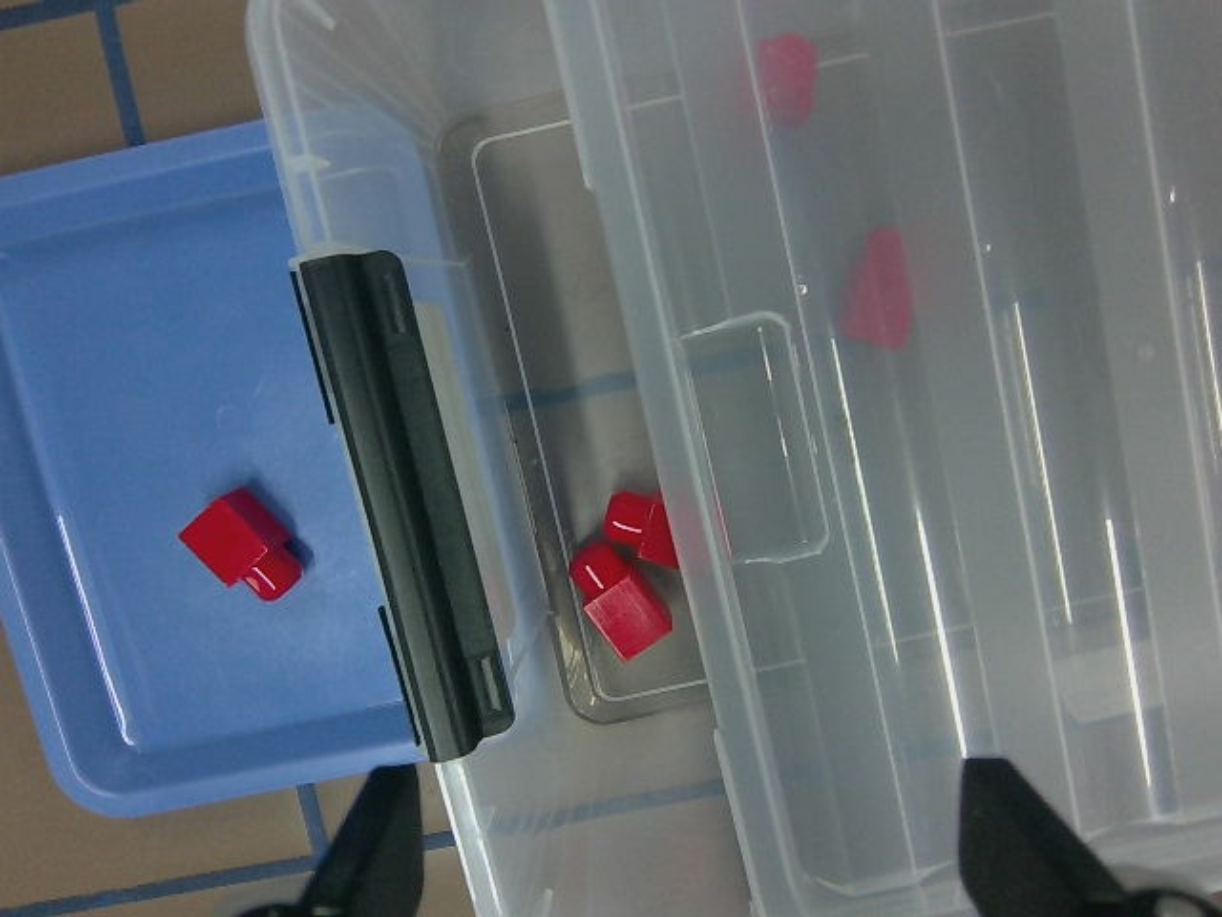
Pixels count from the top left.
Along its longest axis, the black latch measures 16.9 cm.
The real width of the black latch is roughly 3.1 cm.
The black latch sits 29.1 cm from the camera.
